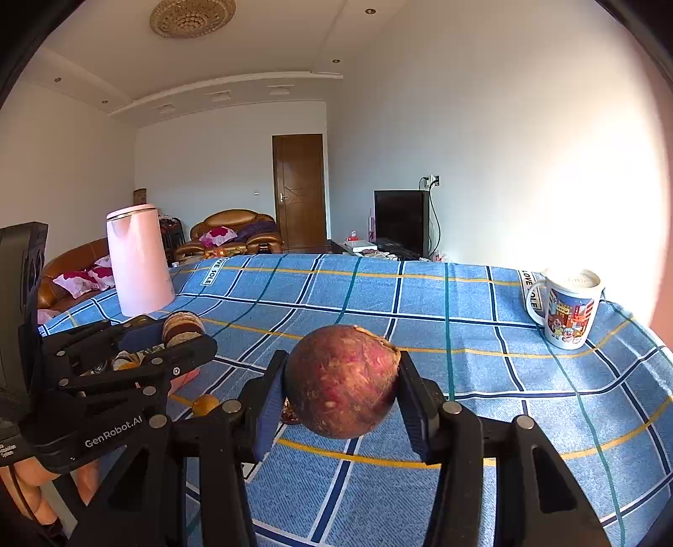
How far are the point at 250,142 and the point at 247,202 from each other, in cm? 105.0 centimeters
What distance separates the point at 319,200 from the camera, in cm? 438.6 centimeters
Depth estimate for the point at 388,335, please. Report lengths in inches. 13.0 inches
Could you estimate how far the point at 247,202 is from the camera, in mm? 3966 millimeters
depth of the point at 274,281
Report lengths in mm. 462 millimeters
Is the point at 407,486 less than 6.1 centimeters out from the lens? No
